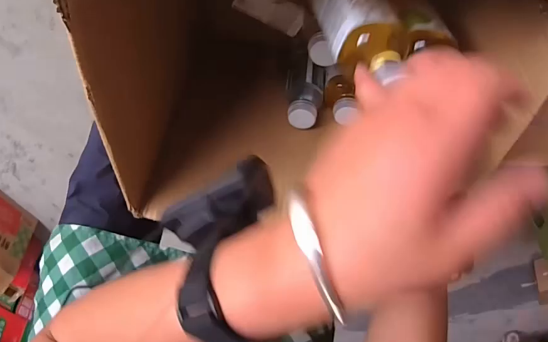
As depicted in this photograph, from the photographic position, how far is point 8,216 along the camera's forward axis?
4.365ft

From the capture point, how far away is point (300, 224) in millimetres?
150

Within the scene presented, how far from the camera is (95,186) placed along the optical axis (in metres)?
0.438

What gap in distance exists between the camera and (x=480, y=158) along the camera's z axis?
0.419 feet

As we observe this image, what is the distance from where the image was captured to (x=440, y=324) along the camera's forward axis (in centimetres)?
28.9

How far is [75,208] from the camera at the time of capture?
16.59 inches

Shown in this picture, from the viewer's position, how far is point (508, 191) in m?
0.128

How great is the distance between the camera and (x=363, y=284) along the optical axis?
0.141m

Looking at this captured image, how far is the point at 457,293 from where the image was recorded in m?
1.770
